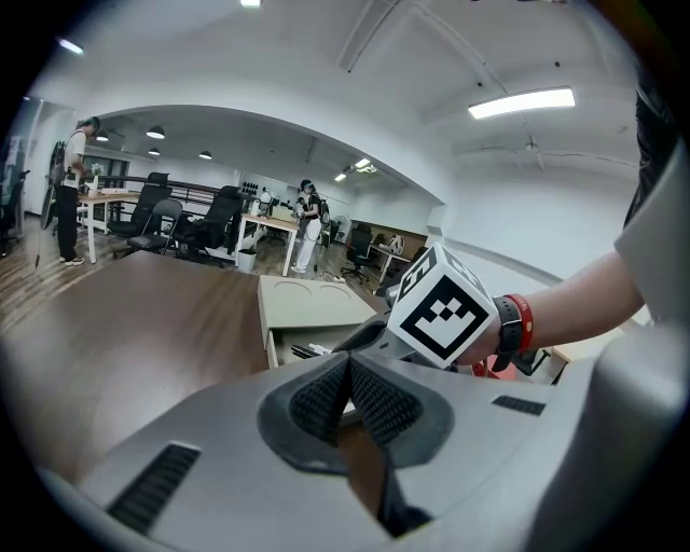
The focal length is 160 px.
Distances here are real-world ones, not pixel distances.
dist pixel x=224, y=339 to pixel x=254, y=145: 603 cm
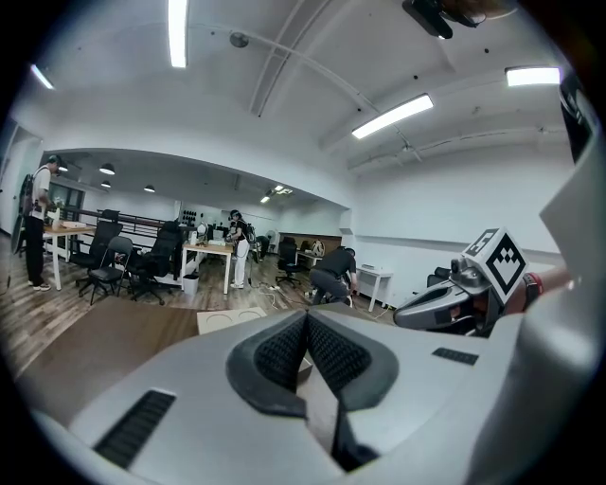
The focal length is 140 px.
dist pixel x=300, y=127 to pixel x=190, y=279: 330 cm
